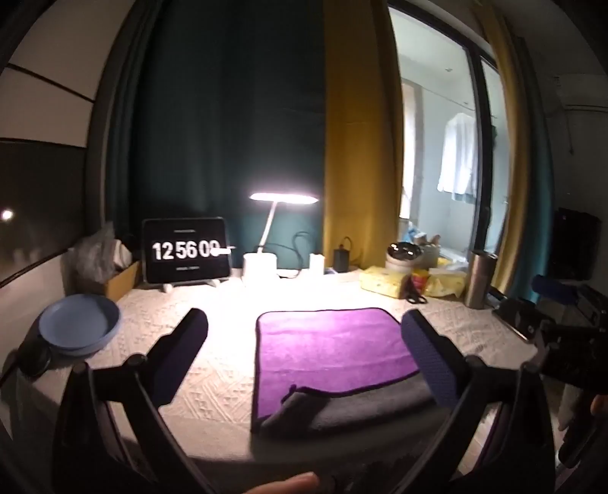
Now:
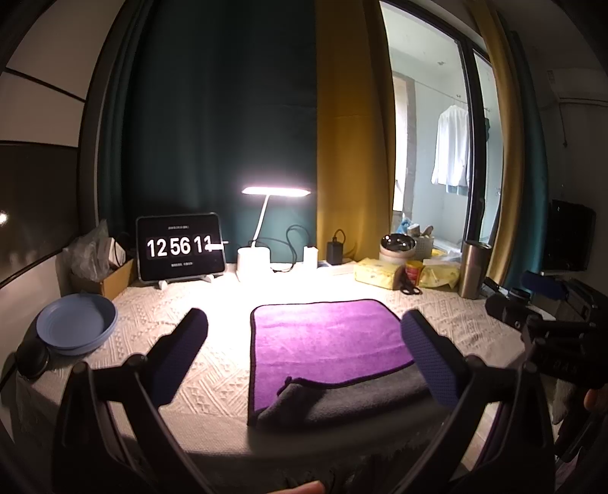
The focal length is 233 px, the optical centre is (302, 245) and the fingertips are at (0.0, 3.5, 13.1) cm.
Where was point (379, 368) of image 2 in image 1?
[383, 377]
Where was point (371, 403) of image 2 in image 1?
[374, 412]
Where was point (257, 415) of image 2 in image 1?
[260, 423]
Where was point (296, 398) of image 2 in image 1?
[300, 407]
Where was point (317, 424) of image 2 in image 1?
[320, 432]
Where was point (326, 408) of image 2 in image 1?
[330, 417]
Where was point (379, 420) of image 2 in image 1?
[382, 429]
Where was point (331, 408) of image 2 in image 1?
[335, 417]
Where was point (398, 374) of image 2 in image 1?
[403, 383]
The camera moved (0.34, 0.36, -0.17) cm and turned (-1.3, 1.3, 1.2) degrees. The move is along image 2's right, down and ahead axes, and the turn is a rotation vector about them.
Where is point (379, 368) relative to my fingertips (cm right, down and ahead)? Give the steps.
In image 1: (383, 377)
Lens distortion: too large to triangulate
Depth ≈ 31.1 cm
Right of the camera ≈ 11.9 cm
Down from the camera ≈ 19.1 cm
From the fingertips = (right, down, depth) - fingertips = (11.9, 19.1, 31.1) - (0.0, 3.5, 13.1) = (11.9, 15.6, 18.0) cm
Between the fingers? no
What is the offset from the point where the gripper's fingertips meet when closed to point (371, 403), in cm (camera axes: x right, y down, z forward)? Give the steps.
In image 1: (374, 412)
Lens distortion: too large to triangulate
Depth ≈ 22.5 cm
Right of the camera ≈ 8.3 cm
Down from the camera ≈ 19.2 cm
From the fingertips = (right, down, depth) - fingertips = (8.3, 19.2, 22.5) - (0.0, 3.5, 13.1) = (8.3, 15.7, 9.4) cm
Between the fingers? no
